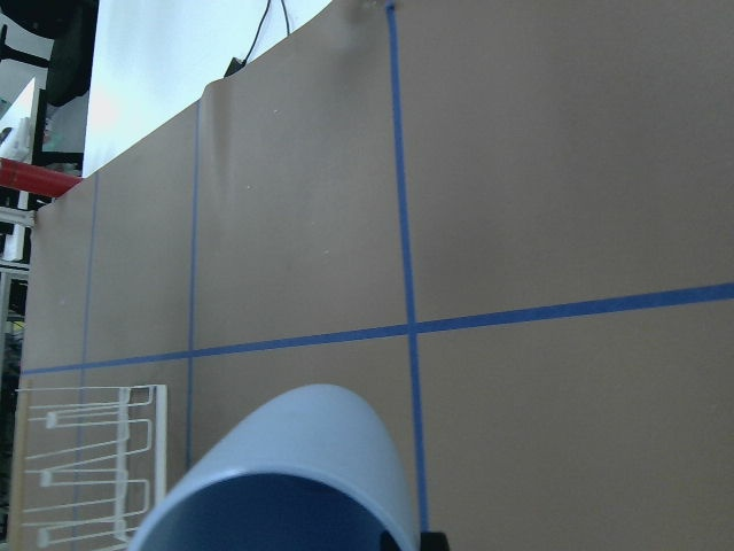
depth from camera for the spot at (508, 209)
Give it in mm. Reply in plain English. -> It's about 443 mm away.
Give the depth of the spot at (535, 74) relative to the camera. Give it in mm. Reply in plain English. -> I'd estimate 443 mm.
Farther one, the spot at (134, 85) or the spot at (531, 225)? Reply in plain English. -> The farther one is the spot at (134, 85).
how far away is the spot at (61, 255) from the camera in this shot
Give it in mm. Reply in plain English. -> It's 1188 mm away.
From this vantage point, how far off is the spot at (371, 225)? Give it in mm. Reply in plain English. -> Maybe 549 mm.
